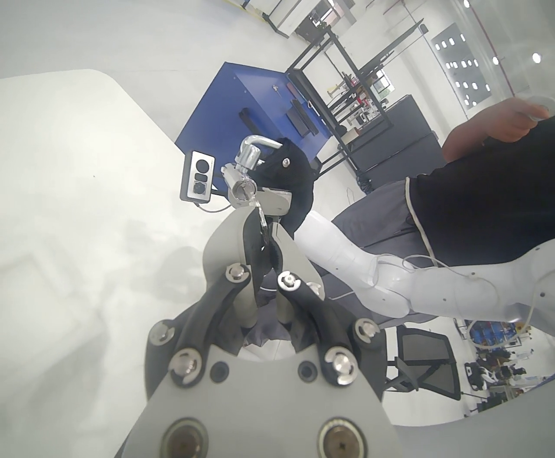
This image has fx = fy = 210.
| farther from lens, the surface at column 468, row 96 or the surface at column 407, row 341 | the surface at column 468, row 96 |
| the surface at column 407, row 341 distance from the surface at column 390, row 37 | 630 cm |
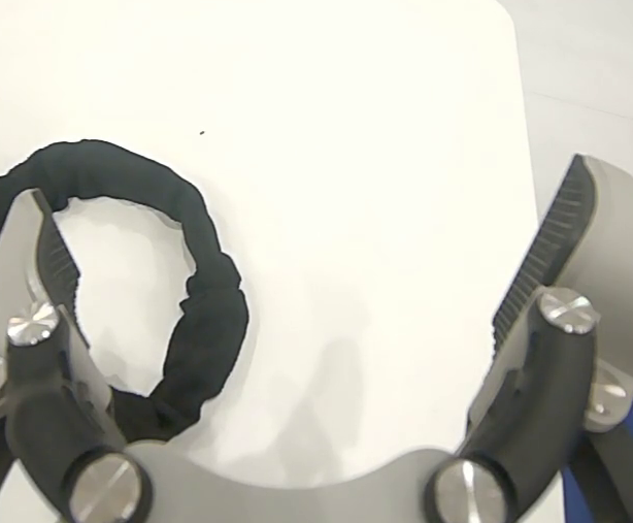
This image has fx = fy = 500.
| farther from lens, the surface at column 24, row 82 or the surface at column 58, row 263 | the surface at column 24, row 82 |
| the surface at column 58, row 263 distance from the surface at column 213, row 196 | 20 cm |
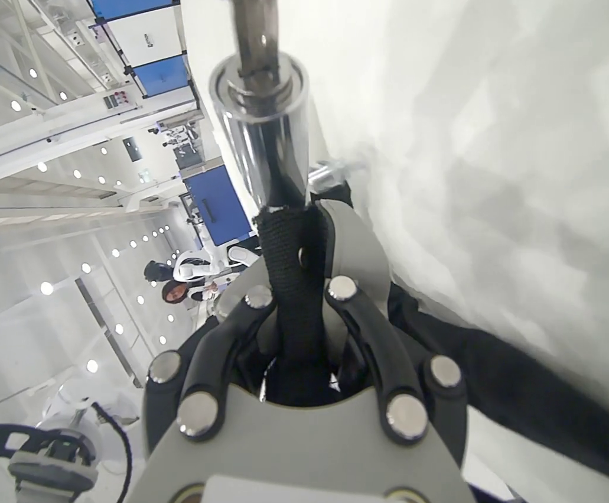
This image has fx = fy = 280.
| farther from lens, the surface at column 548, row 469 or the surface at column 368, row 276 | the surface at column 548, row 469 |
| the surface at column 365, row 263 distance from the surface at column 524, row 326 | 7 cm |
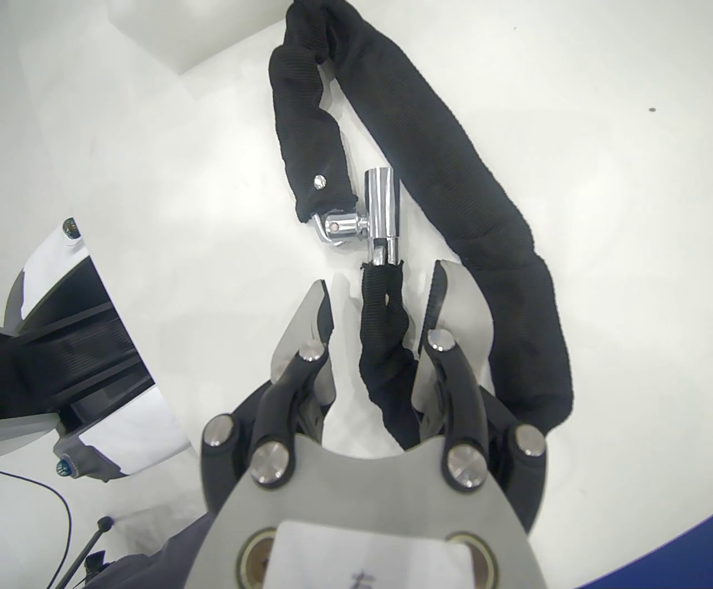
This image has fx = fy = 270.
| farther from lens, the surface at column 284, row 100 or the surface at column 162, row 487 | the surface at column 162, row 487 |
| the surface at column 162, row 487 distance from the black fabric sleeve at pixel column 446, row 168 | 154 cm |
